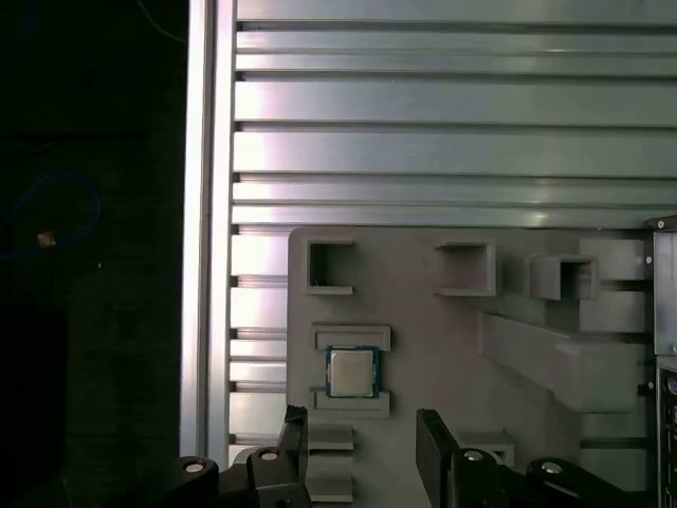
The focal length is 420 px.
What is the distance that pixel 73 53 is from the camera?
119.3 cm

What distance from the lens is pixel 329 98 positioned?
0.324 meters

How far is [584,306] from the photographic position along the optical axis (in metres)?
0.317

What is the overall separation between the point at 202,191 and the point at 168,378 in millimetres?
992

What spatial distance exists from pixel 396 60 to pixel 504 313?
8.30 inches

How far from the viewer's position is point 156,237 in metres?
1.178

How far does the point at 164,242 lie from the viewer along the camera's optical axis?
3.859 ft

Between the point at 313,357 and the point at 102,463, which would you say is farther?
the point at 102,463

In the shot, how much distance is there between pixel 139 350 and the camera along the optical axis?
116.3 centimetres

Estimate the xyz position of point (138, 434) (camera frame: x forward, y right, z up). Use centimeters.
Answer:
(115.2, -55.8, -48.7)

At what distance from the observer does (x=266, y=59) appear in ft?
1.066

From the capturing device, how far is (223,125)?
0.323 m

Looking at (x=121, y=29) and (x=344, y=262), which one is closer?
(x=344, y=262)

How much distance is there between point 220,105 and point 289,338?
187 millimetres

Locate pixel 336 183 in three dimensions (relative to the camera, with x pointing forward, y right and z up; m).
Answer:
(0.322, -0.002, 0.058)

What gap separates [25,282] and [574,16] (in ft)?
4.582

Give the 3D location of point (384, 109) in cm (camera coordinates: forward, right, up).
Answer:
(32.3, 3.5, 11.6)

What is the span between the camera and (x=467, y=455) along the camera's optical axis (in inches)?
4.26

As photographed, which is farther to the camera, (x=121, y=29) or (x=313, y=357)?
(x=121, y=29)

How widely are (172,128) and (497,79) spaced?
1.072m

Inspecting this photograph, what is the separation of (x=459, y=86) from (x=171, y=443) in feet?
3.901
